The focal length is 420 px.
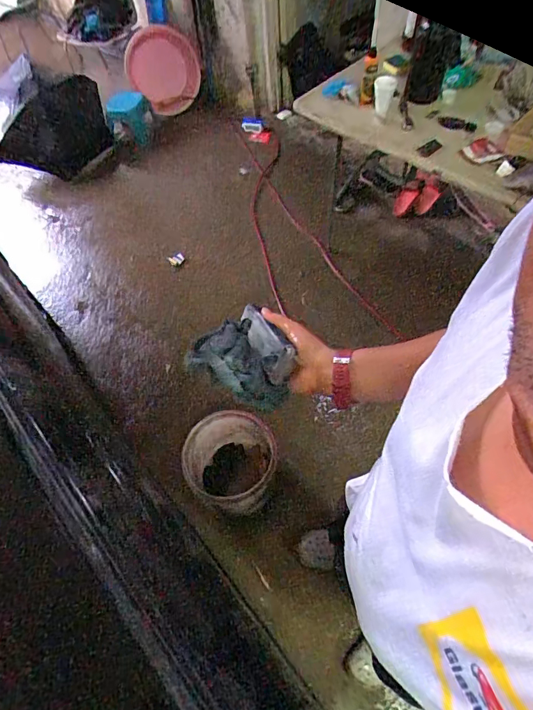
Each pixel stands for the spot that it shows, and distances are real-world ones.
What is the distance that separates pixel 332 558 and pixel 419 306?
4.558ft

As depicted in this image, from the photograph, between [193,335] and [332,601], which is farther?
[193,335]

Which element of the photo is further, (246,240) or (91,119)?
(91,119)

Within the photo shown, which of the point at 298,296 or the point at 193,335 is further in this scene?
the point at 298,296

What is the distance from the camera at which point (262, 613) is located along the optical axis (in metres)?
1.32

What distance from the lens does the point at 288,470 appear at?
143.3cm

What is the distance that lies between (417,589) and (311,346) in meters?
0.33

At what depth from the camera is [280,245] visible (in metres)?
2.15

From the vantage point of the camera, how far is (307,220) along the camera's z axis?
6.744ft

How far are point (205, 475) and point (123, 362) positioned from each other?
61.7cm

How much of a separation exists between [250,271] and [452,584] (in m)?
2.12

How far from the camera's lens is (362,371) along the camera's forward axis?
0.55m

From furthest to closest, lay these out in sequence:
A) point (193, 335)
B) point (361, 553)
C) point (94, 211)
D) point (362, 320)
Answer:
1. point (94, 211)
2. point (362, 320)
3. point (193, 335)
4. point (361, 553)

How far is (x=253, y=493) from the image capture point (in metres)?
1.38

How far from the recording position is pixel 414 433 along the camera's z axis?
1.105 feet

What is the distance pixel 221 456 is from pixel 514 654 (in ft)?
4.39

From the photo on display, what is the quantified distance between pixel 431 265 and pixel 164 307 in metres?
1.39

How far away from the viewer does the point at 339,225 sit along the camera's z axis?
2120 mm

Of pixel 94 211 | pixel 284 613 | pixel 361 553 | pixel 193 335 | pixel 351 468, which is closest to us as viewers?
pixel 361 553

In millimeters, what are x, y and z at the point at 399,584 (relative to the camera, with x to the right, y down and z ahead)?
(118, 203, 371)

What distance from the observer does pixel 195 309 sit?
2.22 metres

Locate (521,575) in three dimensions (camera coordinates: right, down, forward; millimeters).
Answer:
(133, 115, 219)

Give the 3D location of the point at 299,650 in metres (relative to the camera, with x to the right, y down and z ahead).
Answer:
(0.101, 0.903, 1.280)
